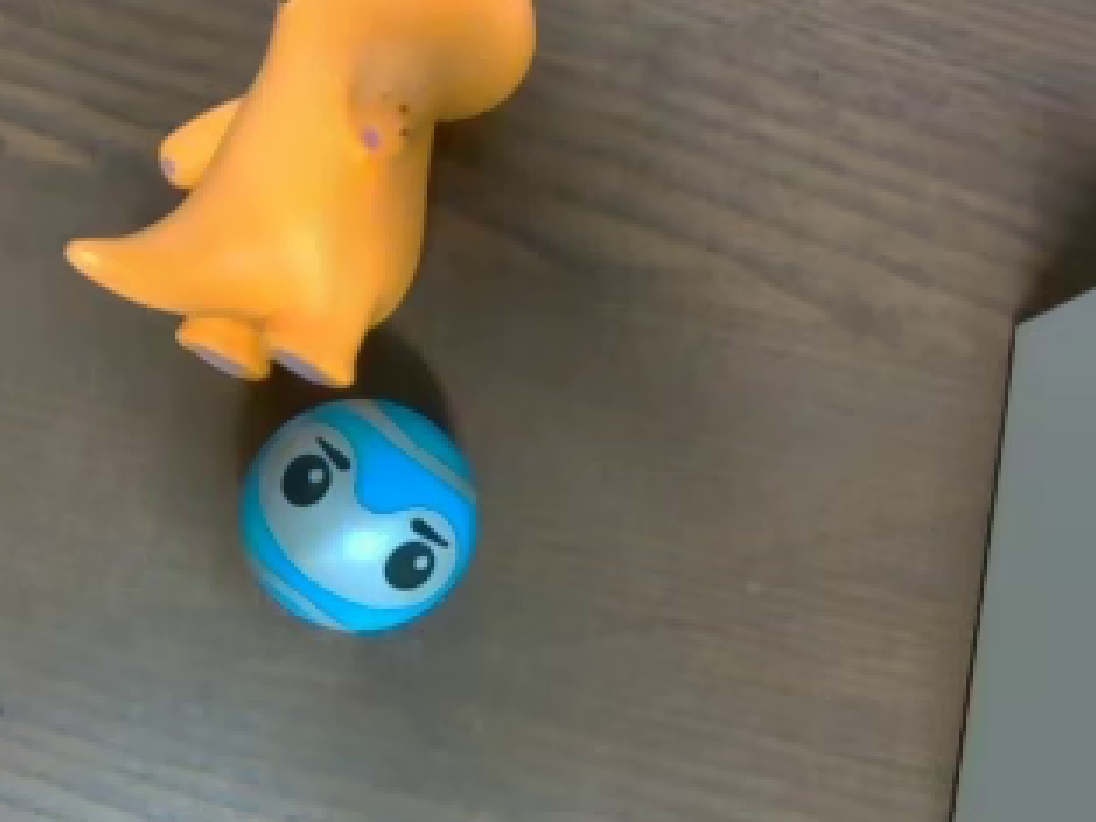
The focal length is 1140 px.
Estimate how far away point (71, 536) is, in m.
0.313
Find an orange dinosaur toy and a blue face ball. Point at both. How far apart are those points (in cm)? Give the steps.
Orange dinosaur toy: at (281, 253), depth ≈ 26.8 cm
Blue face ball: at (358, 515), depth ≈ 25.9 cm
Offset across the image ≈ 6.5 cm
Depth offset = 26.8 − 25.9 = 0.9 cm
Distance = √(offset across the image² + depth offset²) = √(6.5² + 0.9²) = 6.6 cm
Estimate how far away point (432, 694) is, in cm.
31.6
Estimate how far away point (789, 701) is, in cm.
32.5
